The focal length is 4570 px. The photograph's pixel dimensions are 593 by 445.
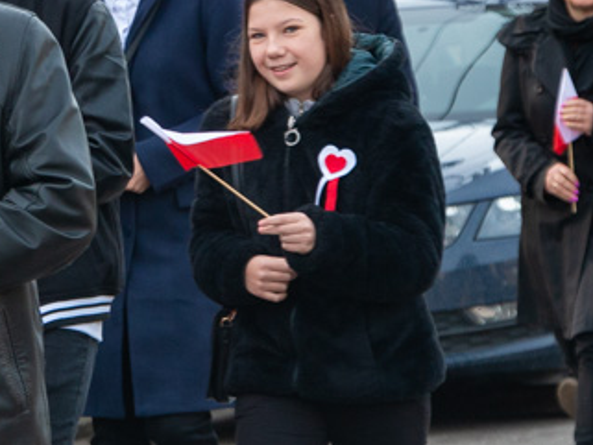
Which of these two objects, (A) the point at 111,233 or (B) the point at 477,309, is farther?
(B) the point at 477,309

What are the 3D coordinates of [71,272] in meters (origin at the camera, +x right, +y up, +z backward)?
(-0.52, -0.11, -10.52)

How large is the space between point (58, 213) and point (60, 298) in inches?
93.0

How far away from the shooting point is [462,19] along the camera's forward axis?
21.2m

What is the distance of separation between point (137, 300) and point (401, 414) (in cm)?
199

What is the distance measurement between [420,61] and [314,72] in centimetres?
1065

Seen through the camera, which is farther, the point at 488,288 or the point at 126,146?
the point at 488,288

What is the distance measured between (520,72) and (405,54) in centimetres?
610

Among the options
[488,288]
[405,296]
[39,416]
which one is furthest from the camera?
[488,288]

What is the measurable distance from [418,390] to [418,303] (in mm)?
252

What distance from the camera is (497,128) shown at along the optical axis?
16683 millimetres

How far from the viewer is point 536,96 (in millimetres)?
16344

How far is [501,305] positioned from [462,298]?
0.18 m

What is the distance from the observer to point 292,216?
9.84 meters

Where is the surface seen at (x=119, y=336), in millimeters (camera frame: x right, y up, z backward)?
(-465, -301, -11977)

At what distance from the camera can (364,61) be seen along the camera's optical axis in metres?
10.2

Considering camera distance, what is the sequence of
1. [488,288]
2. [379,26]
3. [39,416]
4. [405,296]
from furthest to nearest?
[488,288] → [379,26] → [405,296] → [39,416]

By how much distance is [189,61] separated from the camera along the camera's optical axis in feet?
39.8

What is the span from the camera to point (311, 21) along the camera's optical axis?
33.2 ft

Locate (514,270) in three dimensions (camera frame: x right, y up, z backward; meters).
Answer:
(0.89, -0.20, -18.58)

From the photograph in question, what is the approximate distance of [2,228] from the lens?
7.95m

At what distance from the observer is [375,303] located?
395 inches

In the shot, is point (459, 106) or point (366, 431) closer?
point (366, 431)
